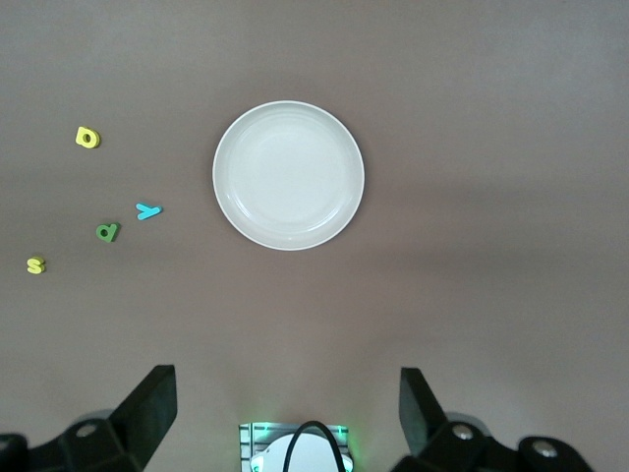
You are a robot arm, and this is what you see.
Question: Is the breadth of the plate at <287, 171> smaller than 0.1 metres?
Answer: No.

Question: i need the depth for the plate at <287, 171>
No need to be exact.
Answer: 51 centimetres.

